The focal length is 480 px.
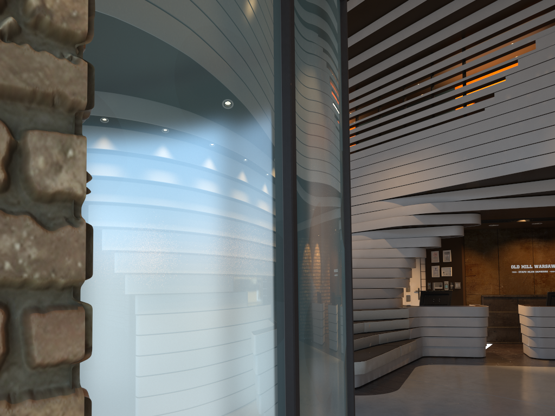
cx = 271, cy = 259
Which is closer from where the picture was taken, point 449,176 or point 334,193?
point 334,193

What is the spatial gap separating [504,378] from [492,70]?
14.8 feet

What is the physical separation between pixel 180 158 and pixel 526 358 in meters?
9.01

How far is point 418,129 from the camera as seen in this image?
8177mm

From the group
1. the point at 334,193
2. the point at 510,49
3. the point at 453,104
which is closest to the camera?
the point at 334,193

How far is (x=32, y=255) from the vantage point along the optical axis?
46cm

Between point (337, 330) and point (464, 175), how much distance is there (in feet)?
22.1

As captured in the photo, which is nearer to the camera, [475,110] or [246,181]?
[246,181]

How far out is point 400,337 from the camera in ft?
26.4

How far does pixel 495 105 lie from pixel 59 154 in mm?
7726

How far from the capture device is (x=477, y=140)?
7249 millimetres

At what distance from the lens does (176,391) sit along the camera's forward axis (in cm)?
88

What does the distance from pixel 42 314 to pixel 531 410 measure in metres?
5.60

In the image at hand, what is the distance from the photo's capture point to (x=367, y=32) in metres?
8.17

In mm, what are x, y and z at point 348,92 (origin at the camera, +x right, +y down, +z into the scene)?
(279, -611, 1749)

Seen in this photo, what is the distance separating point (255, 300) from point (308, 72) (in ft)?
2.18

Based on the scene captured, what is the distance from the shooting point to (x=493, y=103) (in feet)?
23.1

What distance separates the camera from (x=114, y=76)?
2.71 ft

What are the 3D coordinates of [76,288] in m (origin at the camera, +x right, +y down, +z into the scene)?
(-0.21, 0.03, 0.50)

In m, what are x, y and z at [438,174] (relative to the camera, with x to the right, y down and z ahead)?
(2.72, -1.40, 7.80)

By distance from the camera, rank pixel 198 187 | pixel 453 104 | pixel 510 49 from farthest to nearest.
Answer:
pixel 453 104
pixel 510 49
pixel 198 187

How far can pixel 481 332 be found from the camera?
27.9ft

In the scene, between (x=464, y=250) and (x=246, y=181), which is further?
(x=464, y=250)
